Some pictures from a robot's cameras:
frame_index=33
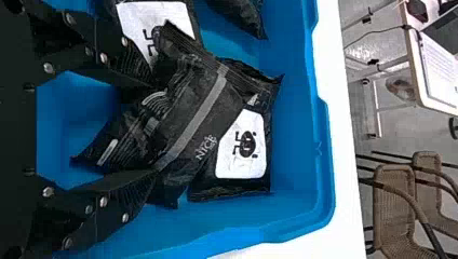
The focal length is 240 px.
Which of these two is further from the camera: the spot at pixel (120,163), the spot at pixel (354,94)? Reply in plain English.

The spot at pixel (354,94) is further.

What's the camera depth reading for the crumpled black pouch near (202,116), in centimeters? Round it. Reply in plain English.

Depth: 18 cm.

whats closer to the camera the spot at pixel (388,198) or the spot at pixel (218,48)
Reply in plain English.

That would be the spot at pixel (218,48).

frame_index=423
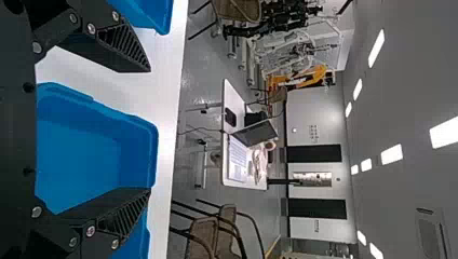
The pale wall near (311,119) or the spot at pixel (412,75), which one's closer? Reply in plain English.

Pretty sure it's the spot at pixel (412,75).

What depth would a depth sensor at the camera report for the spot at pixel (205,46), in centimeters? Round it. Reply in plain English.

About 285 cm.

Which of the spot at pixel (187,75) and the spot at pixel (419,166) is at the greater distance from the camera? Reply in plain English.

The spot at pixel (419,166) is further.

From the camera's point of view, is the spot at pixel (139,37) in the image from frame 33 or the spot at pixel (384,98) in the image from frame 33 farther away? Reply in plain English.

The spot at pixel (384,98) in the image from frame 33 is the farther one.

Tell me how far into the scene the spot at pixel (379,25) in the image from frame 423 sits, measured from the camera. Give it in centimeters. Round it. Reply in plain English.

I'd say 490 cm.

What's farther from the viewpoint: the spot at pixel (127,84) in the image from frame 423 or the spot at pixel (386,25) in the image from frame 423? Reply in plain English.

The spot at pixel (386,25) in the image from frame 423 is deeper.

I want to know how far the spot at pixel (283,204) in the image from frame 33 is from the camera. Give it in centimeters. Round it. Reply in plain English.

I'd say 22 cm.

